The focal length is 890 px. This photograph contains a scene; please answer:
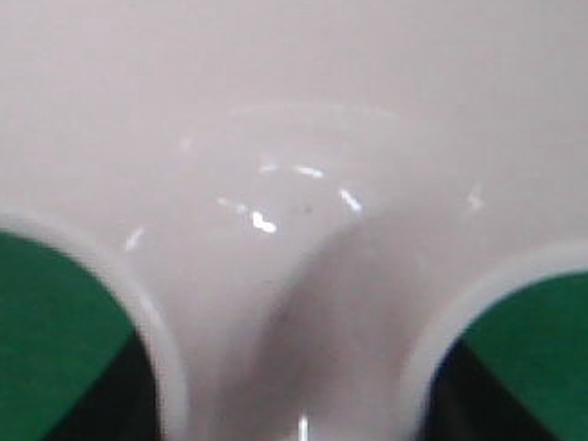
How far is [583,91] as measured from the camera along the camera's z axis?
11.1 centimetres

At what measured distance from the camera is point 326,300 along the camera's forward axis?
0.108 metres

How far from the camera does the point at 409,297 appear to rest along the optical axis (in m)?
0.108

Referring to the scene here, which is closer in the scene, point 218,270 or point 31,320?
point 218,270

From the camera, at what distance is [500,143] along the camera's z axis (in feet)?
0.365

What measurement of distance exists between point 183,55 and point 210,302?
34mm

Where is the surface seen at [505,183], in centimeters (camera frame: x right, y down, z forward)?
(2.6, -0.5, 11.1)

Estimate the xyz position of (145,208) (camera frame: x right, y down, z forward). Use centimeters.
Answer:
(-1.9, -0.2, 11.3)

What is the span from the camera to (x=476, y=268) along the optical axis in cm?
11.1

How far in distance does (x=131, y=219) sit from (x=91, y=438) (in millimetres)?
35

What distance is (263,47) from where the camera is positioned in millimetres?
119

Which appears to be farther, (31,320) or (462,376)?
(31,320)

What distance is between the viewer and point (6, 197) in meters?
0.124

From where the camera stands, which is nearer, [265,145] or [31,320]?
[265,145]

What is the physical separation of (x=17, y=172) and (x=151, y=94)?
0.020 m

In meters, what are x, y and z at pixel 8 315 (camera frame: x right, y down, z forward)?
(-0.063, 0.021, 0.198)

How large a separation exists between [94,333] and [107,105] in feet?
0.278

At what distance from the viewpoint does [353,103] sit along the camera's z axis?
0.378 ft

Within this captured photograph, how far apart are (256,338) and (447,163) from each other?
3.2cm

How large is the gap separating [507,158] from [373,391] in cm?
3.4

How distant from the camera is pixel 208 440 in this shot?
0.290 ft
